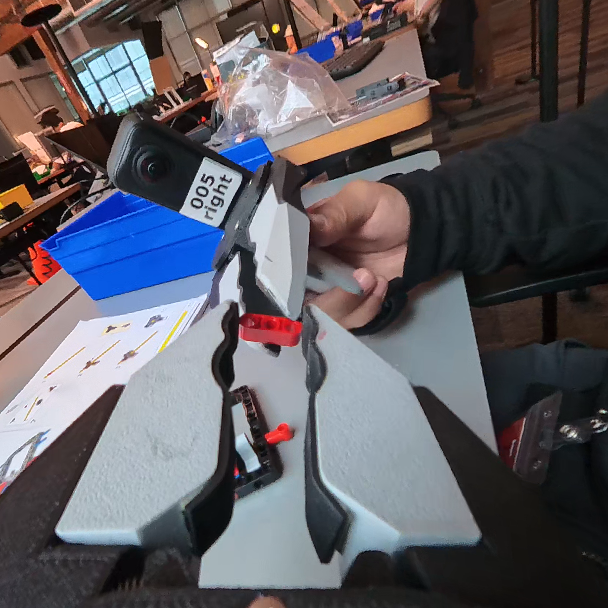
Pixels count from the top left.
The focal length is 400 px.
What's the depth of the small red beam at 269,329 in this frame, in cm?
Close to 14.4 cm.
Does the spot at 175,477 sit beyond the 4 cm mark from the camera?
yep
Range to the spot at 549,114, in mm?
737 mm from the camera.
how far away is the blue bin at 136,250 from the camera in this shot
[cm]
It's 50.7 cm away.
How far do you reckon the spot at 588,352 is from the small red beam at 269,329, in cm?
~34.4 cm
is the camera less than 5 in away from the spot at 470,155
nope
